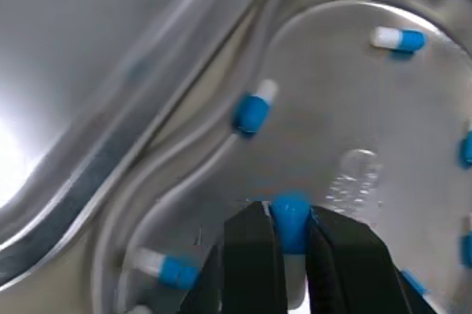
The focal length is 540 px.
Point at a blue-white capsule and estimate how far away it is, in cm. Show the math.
Location: (398, 40)
Edge pixels: (371, 37), (425, 43)
Size in the image = sqrt((425 - 371)**2 + (43 - 37)**2) = 54 px
Real size ~ 2.0 cm
Depth = focal length * real size / size in the image = 540 * 2.0 / 54 = 20.0 cm
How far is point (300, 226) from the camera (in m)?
0.108
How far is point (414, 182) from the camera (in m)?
0.189
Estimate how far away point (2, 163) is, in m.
0.169
